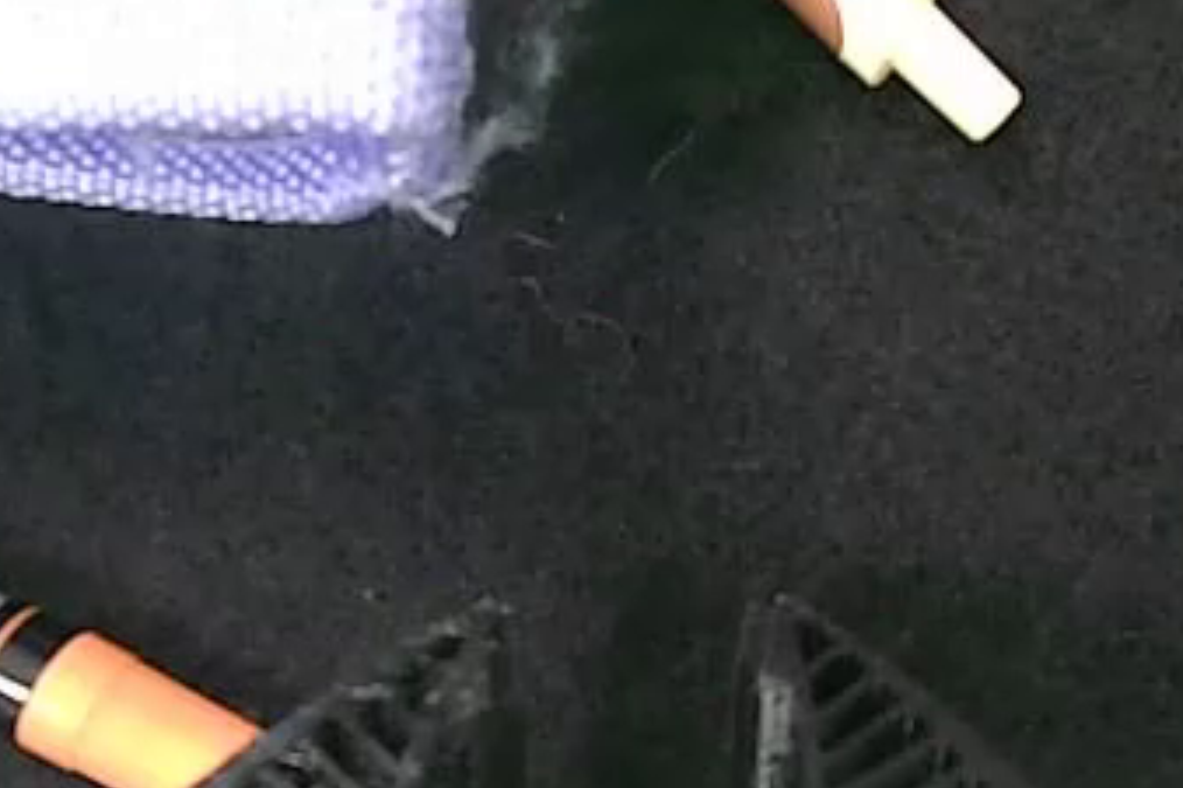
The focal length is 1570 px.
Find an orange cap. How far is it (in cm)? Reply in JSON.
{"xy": [106, 719], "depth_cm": 13.2}
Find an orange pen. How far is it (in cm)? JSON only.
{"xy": [36, 677], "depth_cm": 13.2}
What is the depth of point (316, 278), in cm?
14.6
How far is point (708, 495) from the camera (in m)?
0.143
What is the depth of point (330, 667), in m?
0.143
